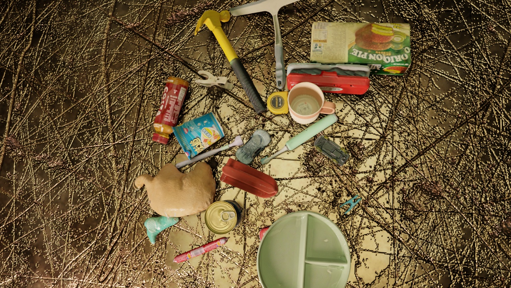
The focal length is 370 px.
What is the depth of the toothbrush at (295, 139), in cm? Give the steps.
Edges: (261, 163), (336, 115)
True span across the line of sight ≈ 22.5 cm
Span in pixels = √((336 - 261)² + (163 - 115)²) = 89 px
Distance = focal length × true span / span in pixels = 370 × 22.5 / 89 = 93.5 cm
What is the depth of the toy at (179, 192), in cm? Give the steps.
Edges: (134, 187), (215, 183)
True span across the line of sight ≈ 20.5 cm
Span in pixels = √((215 - 134)² + (187 - 183)²) = 81 px
Distance = focal length × true span / span in pixels = 370 × 20.5 / 81 = 93.6 cm
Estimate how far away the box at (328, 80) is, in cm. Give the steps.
Edges: (286, 74), (369, 80)
True span across the line of sight ≈ 20.9 cm
Span in pixels = √((369 - 286)² + (80 - 74)²) = 83 px
Distance = focal length × true span / span in pixels = 370 × 20.9 / 83 = 93.2 cm
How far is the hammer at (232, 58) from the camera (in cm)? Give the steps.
Edges: (217, 11), (257, 113)
True span across the line of sight ≈ 28.5 cm
Span in pixels = √((257 - 217)² + (113 - 11)²) = 110 px
Distance = focal length × true span / span in pixels = 370 × 28.5 / 110 = 95.9 cm
